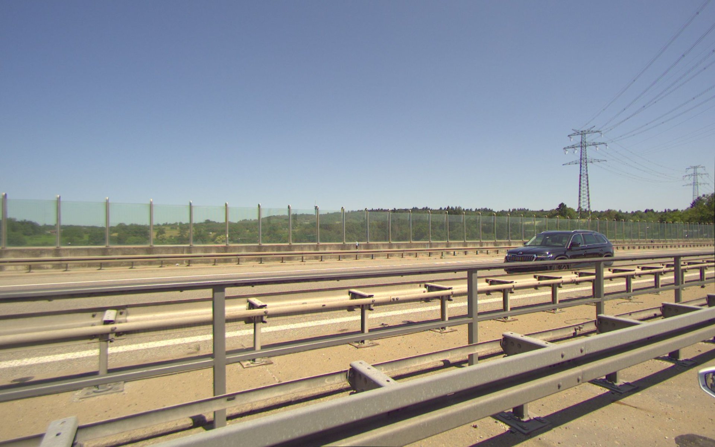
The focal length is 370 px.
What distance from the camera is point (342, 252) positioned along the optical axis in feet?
85.5

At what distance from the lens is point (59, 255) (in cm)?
1713

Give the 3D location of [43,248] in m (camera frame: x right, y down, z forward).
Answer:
(-15.38, 1.05, 17.81)

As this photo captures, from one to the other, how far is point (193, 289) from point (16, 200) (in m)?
13.9

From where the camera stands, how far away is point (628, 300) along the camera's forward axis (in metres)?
7.27

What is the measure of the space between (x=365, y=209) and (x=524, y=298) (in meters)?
19.6

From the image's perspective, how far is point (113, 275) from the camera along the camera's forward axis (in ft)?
49.8

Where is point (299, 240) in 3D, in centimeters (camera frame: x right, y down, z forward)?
(-407, 91, 2457)

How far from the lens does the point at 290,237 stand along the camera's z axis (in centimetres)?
2425

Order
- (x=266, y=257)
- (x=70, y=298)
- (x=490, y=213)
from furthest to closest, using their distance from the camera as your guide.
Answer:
(x=490, y=213)
(x=266, y=257)
(x=70, y=298)

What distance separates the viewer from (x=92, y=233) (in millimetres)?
18852

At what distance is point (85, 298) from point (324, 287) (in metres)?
5.88

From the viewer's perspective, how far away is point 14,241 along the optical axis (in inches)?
686

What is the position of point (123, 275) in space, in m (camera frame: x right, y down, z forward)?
(-9.38, 1.89, 14.56)

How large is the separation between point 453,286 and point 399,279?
21.4ft

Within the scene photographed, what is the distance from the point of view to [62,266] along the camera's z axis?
17862mm

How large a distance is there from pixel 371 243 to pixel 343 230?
8.27 feet

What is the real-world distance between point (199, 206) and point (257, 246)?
13.4 ft

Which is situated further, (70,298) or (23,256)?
(23,256)

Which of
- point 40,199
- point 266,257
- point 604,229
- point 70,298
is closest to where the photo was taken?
point 70,298

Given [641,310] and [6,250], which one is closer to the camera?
[641,310]

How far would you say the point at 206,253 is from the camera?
67.3 ft

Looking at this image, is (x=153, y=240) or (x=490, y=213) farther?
(x=490, y=213)
